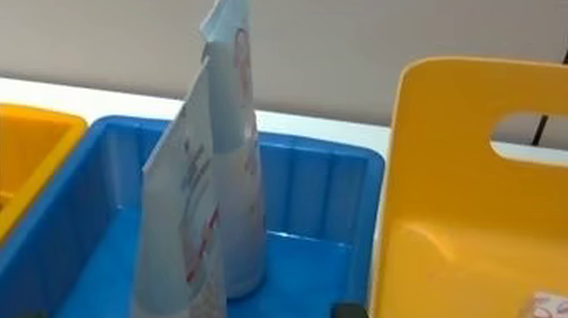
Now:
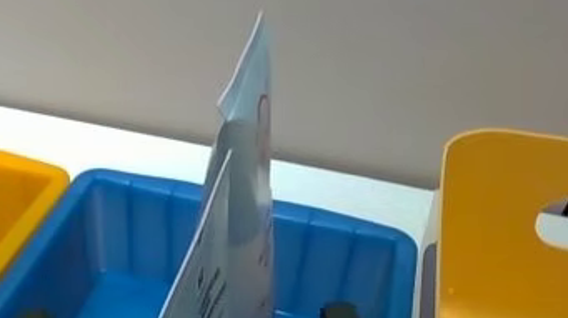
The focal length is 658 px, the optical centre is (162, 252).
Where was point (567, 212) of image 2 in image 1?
[537, 142]
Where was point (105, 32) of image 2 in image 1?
[112, 5]
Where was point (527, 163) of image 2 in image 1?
[476, 85]
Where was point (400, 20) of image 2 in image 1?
out of view
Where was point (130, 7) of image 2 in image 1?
out of view
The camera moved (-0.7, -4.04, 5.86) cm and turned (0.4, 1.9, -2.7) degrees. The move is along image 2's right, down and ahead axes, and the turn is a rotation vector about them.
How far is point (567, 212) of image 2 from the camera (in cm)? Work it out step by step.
Match in image 1: (537, 142)
Lens distortion: small
Without the rotation = (537, 142) rotated by (-0.4, -1.9, 2.7) degrees = (513, 166)
Shift in x = 513 − 567 = -54 px
Pixels from centre = 513 − 162 = 351 px
Depth = (focal length × move right − pixels from centre × move ahead) / shift = (658 × (-0.7) − 351 × 5.86) / (-54) = (-460.6 − 2056.86) / (-54) = -2517.46 / (-54) = 46.6 cm
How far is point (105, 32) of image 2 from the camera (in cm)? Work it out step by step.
Match in image 1: (112, 5)
Lens distortion: small
Without the rotation = (112, 5) rotated by (-0.4, -1.9, 2.7) degrees = (102, 7)
Shift in y = 7 − 32 = -25 px
Pixels from centre = 7 − 252 = -245 px
Depth = (focal length × move down − pixels from centre × move ahead) / shift = (658 × (-4.04) − (-245) × 5.86) / (-25) = (-2658.32 − (-1435.7)) / (-25) = -1222.62 / (-25) = 48.9 cm
